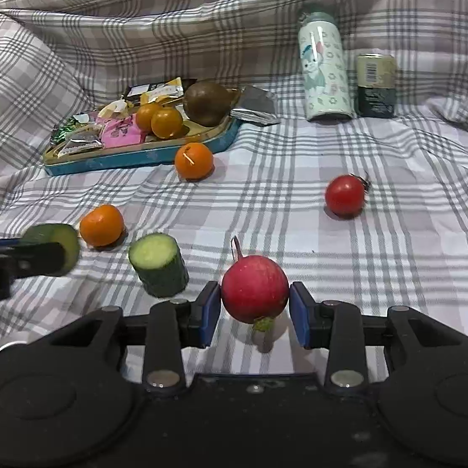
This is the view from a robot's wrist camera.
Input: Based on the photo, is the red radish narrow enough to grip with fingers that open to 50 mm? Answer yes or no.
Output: yes
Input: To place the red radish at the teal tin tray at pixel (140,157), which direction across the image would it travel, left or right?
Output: left
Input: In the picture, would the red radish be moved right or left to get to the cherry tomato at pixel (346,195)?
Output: right
